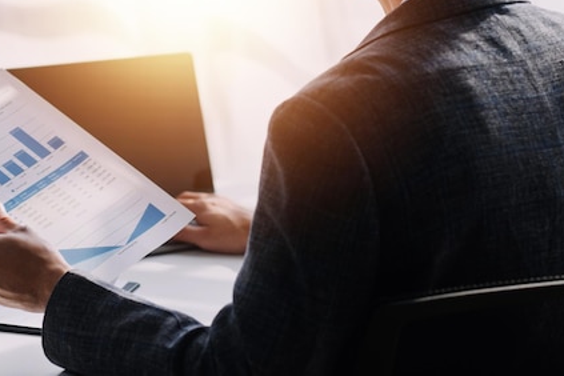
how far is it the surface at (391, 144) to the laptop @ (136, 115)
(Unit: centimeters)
61.0
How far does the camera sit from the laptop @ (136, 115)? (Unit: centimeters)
154.5
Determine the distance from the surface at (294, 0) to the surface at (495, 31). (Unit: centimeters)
75.1
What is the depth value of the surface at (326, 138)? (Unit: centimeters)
97.5
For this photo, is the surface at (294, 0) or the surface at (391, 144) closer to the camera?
surface at (391, 144)
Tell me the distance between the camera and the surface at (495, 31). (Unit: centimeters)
104.0
